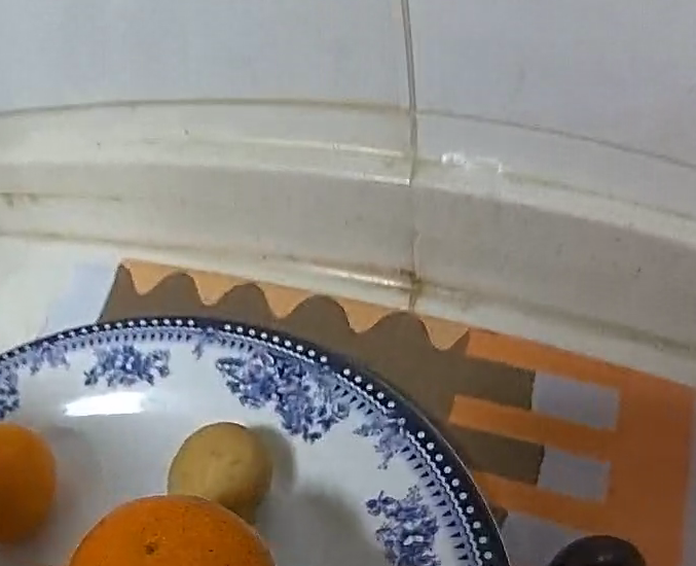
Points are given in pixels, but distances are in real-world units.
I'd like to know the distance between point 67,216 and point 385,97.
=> 15.1cm
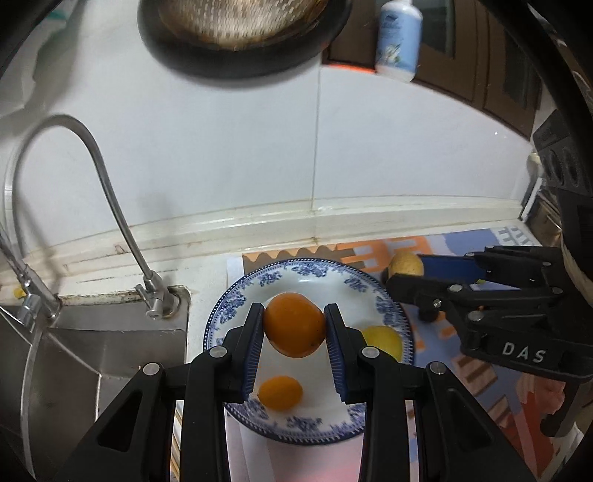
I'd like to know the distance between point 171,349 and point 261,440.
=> 14.8cm
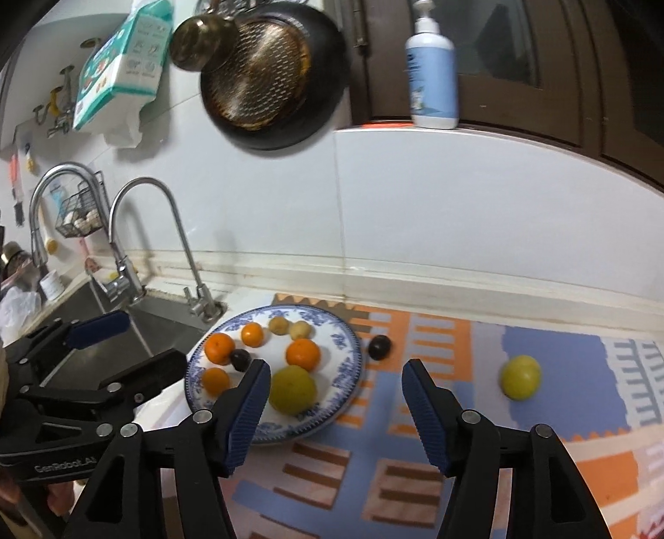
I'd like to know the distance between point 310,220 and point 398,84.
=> 24.3cm
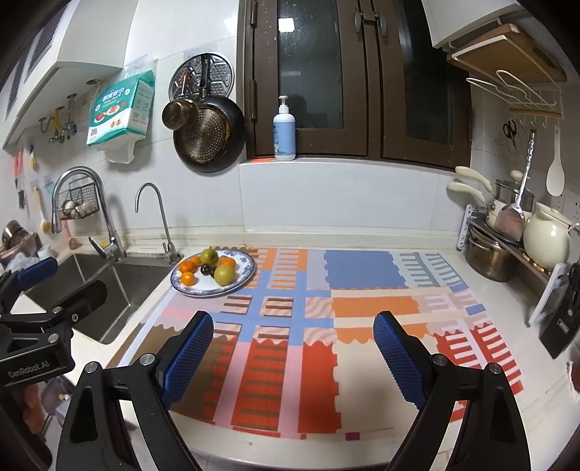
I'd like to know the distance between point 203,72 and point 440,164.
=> 77.7cm
